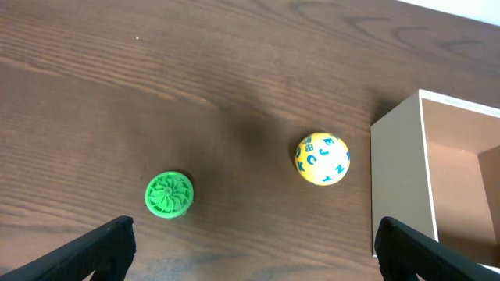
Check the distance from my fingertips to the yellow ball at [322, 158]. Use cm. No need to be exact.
21 cm
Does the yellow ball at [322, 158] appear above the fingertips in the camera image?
yes
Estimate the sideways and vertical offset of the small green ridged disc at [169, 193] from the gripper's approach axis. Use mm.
90 mm to the left and 104 mm down
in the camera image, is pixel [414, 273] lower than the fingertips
yes
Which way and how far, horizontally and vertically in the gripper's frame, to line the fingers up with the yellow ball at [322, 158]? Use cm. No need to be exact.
8 cm to the right and 7 cm down
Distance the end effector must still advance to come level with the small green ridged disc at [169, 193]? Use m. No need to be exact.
0.15 m
